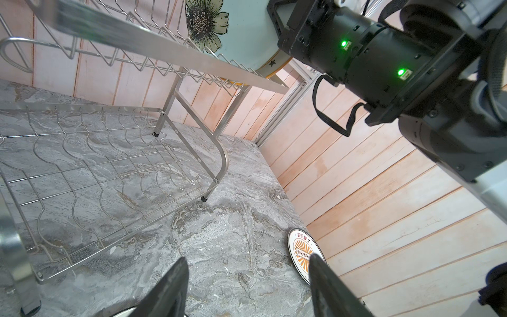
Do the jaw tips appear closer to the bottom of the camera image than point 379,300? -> no
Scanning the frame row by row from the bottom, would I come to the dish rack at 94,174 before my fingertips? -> no
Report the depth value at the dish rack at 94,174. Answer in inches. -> 13.5 in
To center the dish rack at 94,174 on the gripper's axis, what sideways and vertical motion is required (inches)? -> left by 11.8 in, down by 3.4 in
